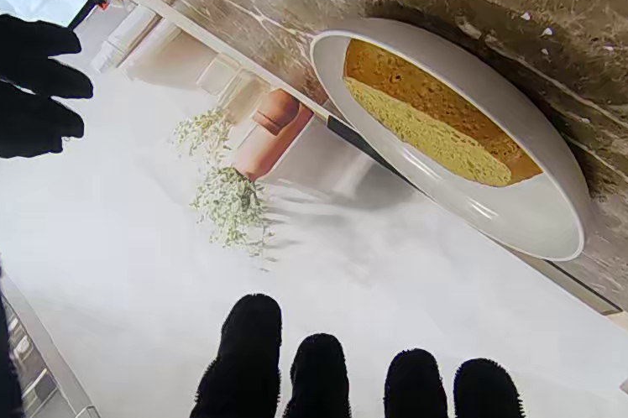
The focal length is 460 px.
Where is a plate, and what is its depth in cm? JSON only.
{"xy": [534, 213], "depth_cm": 33.4}
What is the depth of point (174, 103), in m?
0.923
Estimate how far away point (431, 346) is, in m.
0.622
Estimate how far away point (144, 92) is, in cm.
96.4
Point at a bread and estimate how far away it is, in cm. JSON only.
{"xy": [433, 118], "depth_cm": 30.3}
